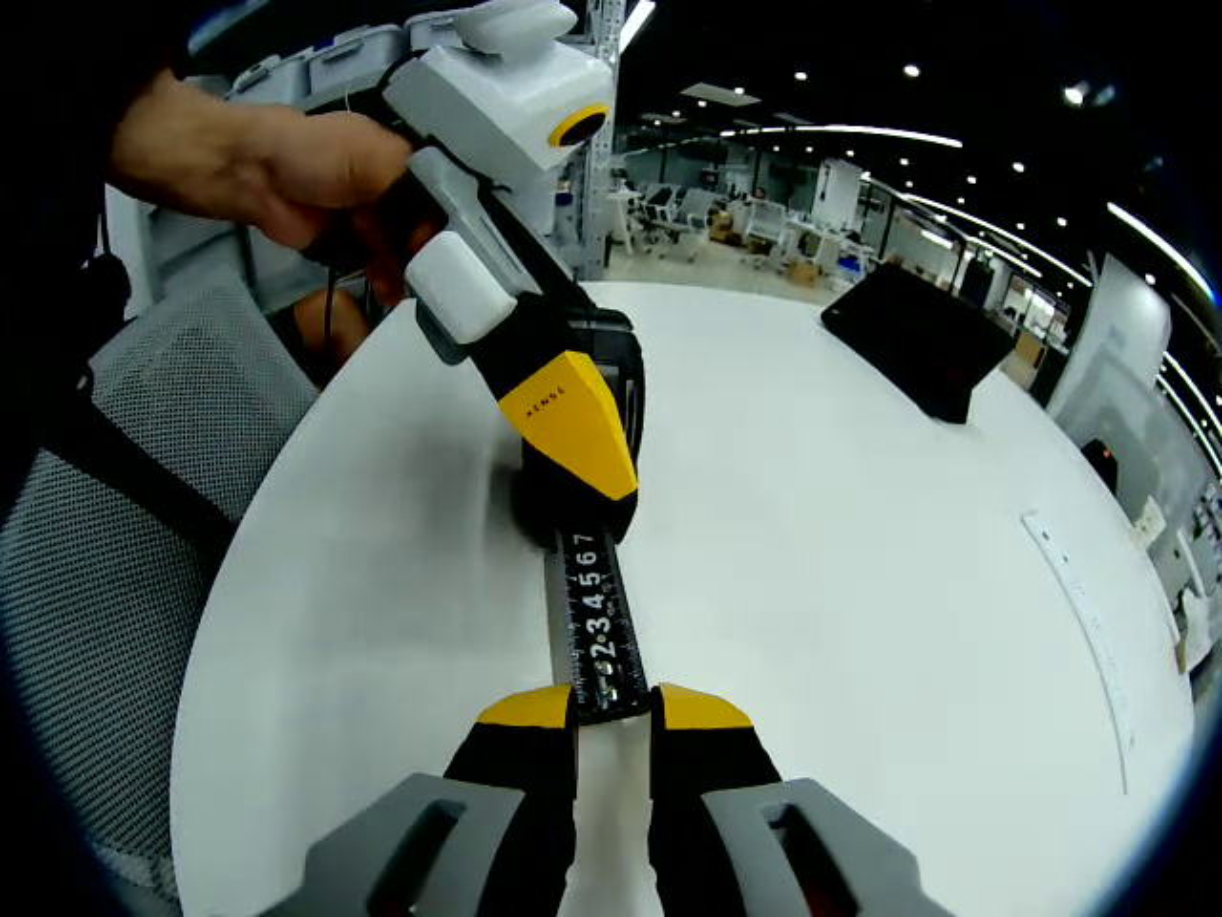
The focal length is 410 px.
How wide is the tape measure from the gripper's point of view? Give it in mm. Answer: approx. 22 mm
